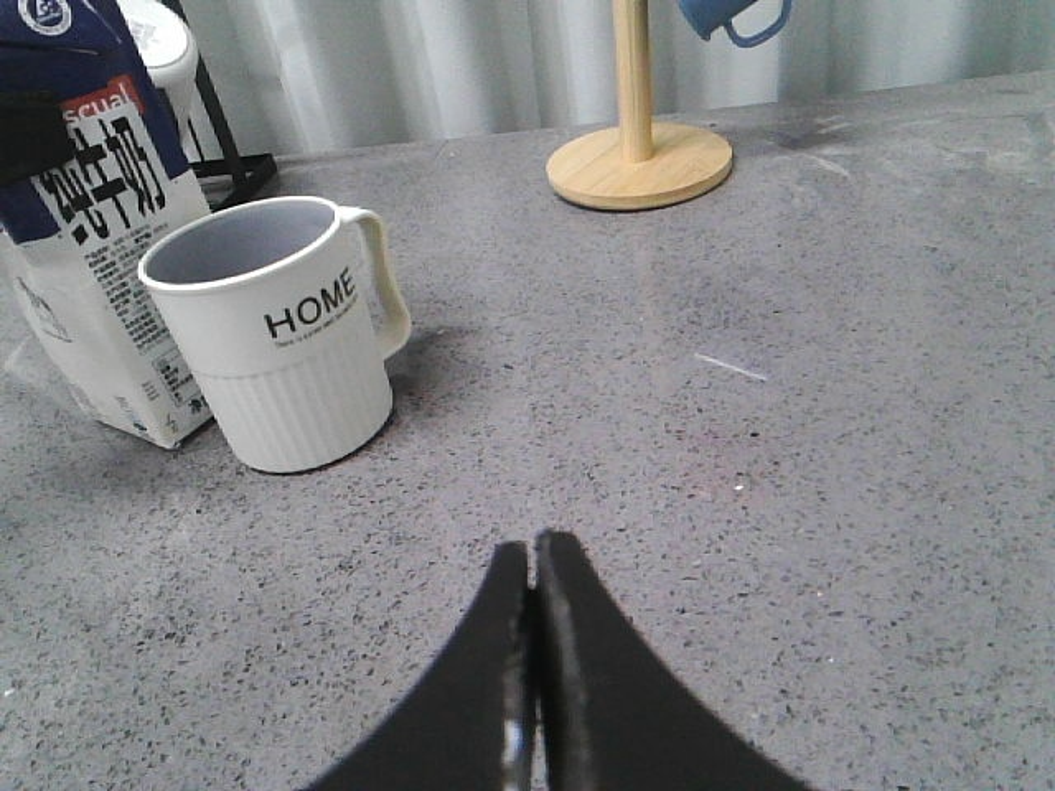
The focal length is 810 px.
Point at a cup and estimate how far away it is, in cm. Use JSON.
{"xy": [254, 284], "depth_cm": 30.2}
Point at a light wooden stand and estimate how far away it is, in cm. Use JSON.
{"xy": [643, 163], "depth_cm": 55.4}
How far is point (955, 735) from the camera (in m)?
0.217
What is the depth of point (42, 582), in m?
0.322
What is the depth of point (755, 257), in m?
0.449
